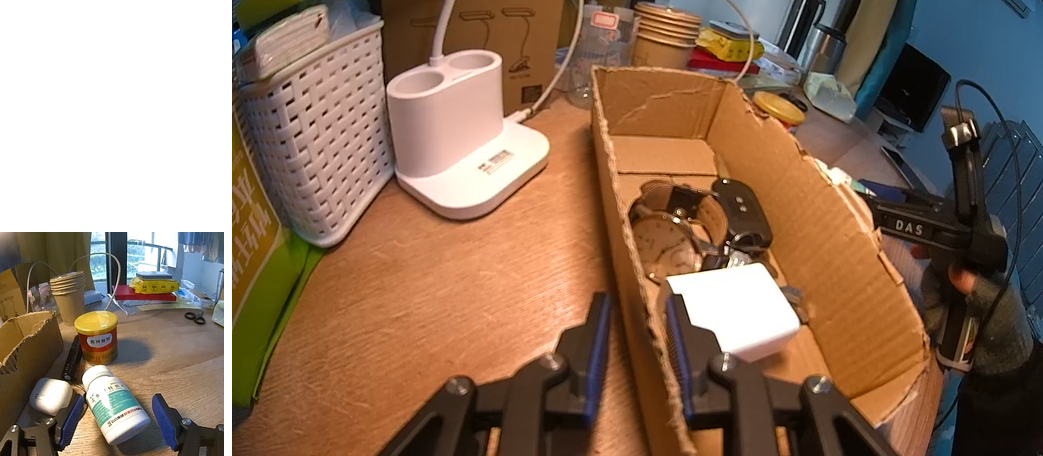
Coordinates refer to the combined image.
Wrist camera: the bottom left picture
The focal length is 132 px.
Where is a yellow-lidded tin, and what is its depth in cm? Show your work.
Pixel: (97, 338)
Edges: (79, 338), (117, 338)
Size in the image = 117 - 79 = 38 px
Actual size ≈ 4.8 cm
Distance from the camera = focal length · actual size / size in the image = 132 · 4.8 / 38 = 16.7 cm
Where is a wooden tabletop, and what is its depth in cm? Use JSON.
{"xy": [194, 375], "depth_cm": 16.8}
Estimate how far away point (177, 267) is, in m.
1.544
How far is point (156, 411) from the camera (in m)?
0.096
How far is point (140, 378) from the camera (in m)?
0.170
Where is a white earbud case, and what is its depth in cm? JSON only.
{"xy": [50, 395], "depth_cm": 12.8}
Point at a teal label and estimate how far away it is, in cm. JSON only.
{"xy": [114, 404], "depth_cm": 9.7}
